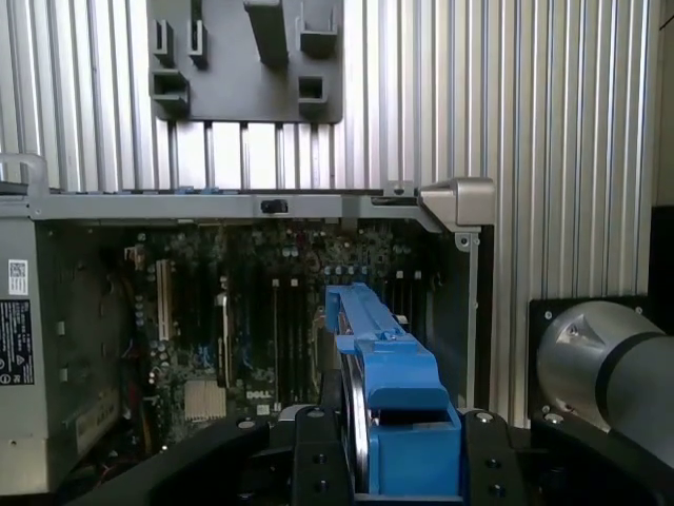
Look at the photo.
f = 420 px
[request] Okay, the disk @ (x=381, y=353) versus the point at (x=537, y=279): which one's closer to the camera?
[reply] The disk @ (x=381, y=353)
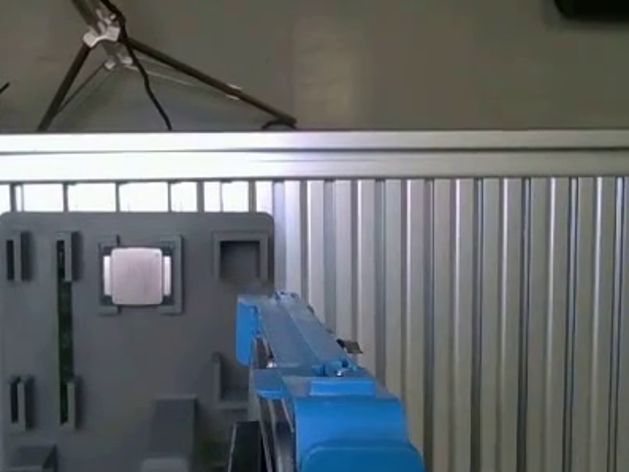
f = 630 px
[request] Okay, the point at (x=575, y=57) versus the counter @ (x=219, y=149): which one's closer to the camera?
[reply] The counter @ (x=219, y=149)
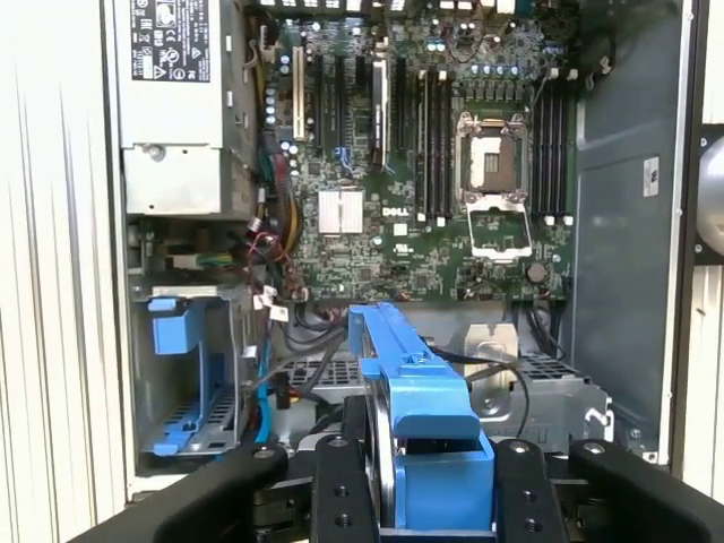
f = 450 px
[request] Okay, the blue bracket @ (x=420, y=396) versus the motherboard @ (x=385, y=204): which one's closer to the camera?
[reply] The blue bracket
